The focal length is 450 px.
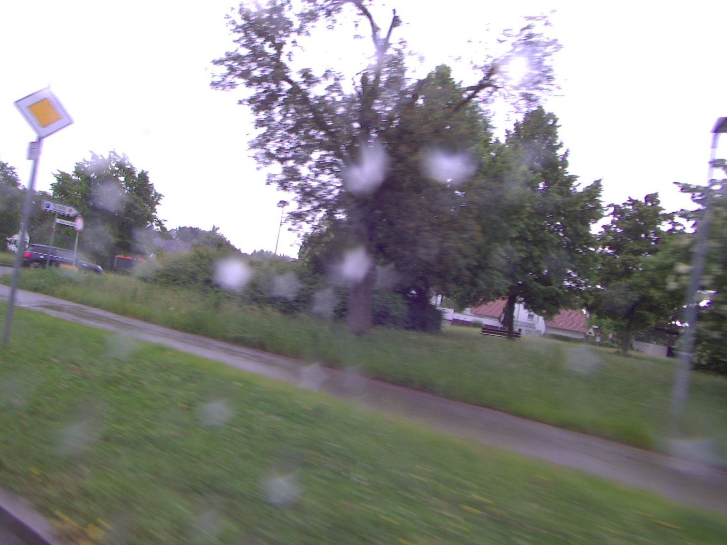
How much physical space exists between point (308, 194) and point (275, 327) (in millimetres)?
2785

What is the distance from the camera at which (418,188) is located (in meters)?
8.30

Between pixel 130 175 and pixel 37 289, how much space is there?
24264 mm

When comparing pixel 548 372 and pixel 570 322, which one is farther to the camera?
pixel 570 322

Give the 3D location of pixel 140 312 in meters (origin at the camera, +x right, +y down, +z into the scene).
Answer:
(-5.19, 0.89, 10.11)

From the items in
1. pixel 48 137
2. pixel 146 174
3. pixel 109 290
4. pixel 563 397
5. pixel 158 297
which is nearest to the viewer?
pixel 48 137

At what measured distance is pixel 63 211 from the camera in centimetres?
1682

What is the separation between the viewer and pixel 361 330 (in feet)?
30.3

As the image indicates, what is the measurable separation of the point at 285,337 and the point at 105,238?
29.5 meters

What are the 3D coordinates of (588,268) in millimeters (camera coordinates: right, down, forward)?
(10158, -176, 20938)

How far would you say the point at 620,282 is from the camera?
88.2 ft

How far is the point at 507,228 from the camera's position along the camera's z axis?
14.8 metres

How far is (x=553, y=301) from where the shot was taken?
876 inches

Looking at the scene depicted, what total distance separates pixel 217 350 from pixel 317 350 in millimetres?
2339

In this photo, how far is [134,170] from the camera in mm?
34167

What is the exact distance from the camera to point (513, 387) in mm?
6634

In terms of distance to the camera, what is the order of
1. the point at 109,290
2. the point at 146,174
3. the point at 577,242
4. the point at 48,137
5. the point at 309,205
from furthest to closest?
the point at 146,174 → the point at 577,242 → the point at 109,290 → the point at 309,205 → the point at 48,137

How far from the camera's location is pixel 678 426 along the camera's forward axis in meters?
5.93

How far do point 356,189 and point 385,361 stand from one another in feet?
10.0

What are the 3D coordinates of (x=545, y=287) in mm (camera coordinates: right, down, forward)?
(7627, 612, 19387)

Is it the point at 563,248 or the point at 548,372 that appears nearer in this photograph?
the point at 548,372

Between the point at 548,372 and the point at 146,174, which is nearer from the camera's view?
the point at 548,372

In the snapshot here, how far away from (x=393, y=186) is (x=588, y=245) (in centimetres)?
1607
